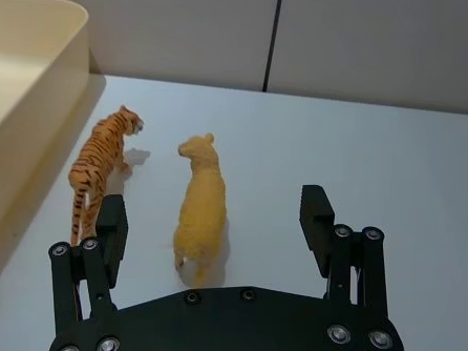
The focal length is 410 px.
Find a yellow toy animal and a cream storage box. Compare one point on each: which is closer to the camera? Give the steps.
Yellow toy animal: pixel (200, 214), depth ≈ 23.5 cm
Cream storage box: pixel (26, 8), depth ≈ 41.4 cm
Comparison: 23.5 < 41.4
Closer to the camera: yellow toy animal
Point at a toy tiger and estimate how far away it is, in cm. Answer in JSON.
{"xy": [102, 162], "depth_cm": 27.2}
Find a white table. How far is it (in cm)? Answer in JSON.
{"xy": [416, 178], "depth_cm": 35.2}
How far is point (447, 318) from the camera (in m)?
0.254
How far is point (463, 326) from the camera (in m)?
0.251
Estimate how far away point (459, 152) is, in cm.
38.0
